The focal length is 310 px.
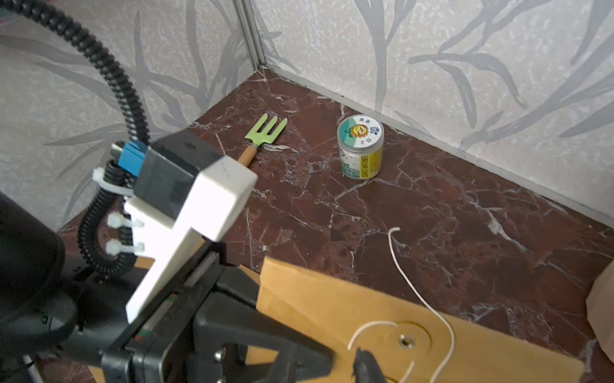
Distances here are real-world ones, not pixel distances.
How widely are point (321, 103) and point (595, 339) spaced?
0.625m

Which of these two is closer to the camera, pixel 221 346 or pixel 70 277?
pixel 221 346

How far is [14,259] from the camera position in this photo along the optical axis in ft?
0.503

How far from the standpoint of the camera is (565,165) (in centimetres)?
50.1

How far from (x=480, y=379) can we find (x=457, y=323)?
0.116ft

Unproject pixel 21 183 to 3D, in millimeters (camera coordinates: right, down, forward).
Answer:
(-548, -15, 621)

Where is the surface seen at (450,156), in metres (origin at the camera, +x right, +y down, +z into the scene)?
(0.286, -0.064, 0.596)

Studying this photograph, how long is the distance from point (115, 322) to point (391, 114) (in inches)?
25.16

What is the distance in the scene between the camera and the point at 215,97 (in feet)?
2.803

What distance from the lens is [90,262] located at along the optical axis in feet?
0.620

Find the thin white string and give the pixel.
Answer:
(421, 299)

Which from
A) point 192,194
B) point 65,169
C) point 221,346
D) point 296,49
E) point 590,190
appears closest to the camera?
point 192,194

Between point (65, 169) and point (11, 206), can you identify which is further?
point (65, 169)

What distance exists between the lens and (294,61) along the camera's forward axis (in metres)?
0.809

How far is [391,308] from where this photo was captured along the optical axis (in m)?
0.162

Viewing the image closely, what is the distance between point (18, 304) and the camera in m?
0.160

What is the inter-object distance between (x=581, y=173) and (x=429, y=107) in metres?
0.275

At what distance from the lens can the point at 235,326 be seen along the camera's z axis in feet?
0.548
